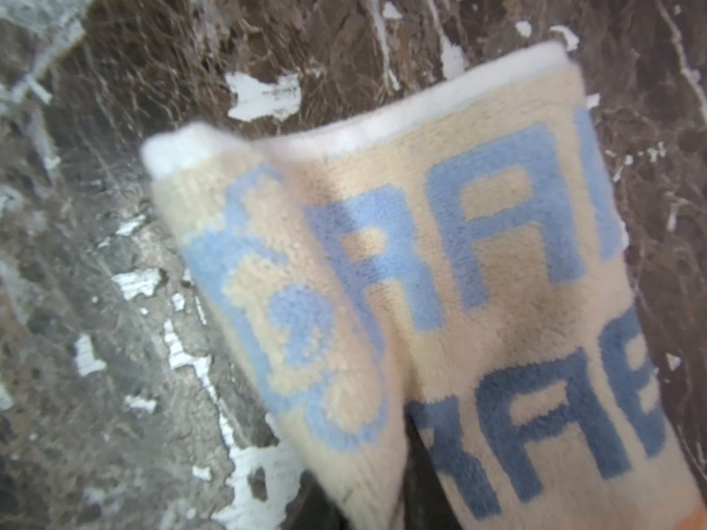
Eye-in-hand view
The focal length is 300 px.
Query: Estimate the camera's range to the spot at pixel x=228, y=393. Use a full sentence.
Result: Measured from the camera, the spot at pixel x=228, y=393 is 9.6 cm away.
Query: What's the z-distance of the spot at pixel x=698, y=485 from the camera? Use a full sentence.
Result: The camera sees the spot at pixel x=698, y=485 at a depth of 11.3 cm.
Query: What's the distance between the spot at pixel x=228, y=393 and the spot at pixel x=405, y=34? Use a full sentence.
Result: From the spot at pixel x=228, y=393 to the spot at pixel x=405, y=34 it is 12.7 cm.
Query: Tell me how far it is between the spot at pixel x=451, y=444 and the spot at pixel x=493, y=34. Use a full sentence.
Result: The distance from the spot at pixel x=451, y=444 to the spot at pixel x=493, y=34 is 13.2 cm.
Query: How far is the spot at pixel x=405, y=34 from me, looking through this camera? Use a full sentence.
Result: The estimated depth of the spot at pixel x=405, y=34 from the camera is 10.3 cm.
